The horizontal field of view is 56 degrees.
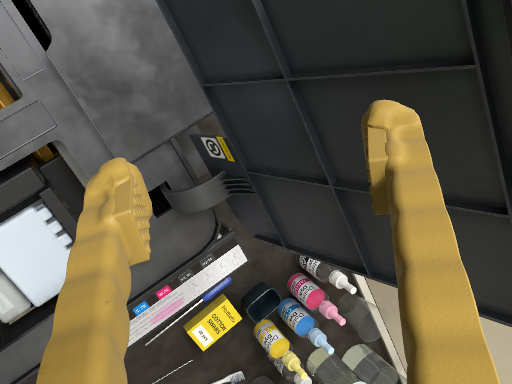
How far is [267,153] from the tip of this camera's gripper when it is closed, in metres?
0.240

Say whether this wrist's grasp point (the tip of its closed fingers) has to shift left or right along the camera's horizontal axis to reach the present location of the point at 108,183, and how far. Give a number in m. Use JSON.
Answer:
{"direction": "left", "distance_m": 0.047}

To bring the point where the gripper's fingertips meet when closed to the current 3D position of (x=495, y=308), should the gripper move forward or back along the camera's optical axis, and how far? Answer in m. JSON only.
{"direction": "forward", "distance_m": 0.155}

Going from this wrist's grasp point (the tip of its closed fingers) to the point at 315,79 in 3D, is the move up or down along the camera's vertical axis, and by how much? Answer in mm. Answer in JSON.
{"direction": "up", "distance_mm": 62}

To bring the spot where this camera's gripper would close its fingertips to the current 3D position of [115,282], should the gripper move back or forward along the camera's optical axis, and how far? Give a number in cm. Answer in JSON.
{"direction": "back", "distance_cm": 5.7}

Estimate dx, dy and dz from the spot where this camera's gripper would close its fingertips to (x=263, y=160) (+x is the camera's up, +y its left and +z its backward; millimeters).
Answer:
(17, -8, -251)

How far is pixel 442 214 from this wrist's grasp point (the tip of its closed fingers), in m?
0.082

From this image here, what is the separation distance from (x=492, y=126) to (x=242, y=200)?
11.97 inches

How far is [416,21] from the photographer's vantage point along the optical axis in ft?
0.771

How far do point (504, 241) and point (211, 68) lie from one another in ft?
0.808

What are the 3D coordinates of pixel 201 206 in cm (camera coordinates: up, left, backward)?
(-1.5, 5.6, -50.0)

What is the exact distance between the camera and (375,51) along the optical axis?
0.264 m

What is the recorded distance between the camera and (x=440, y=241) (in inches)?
3.77

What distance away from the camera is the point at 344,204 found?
0.375 metres

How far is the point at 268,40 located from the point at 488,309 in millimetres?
235

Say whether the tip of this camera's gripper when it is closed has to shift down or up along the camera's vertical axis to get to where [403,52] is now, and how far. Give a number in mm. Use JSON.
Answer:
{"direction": "up", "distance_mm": 62}

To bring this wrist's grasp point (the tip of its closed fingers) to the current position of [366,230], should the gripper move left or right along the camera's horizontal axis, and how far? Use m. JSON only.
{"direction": "right", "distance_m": 0.088}

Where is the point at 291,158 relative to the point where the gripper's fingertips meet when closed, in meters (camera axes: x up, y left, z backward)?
(0.017, -0.030, -0.217)

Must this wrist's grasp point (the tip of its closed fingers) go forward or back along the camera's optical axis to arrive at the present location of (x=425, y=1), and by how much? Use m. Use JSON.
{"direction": "forward", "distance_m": 0.052}

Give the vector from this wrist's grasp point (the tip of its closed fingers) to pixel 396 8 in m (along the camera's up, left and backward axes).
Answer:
(0.080, -0.070, -0.065)
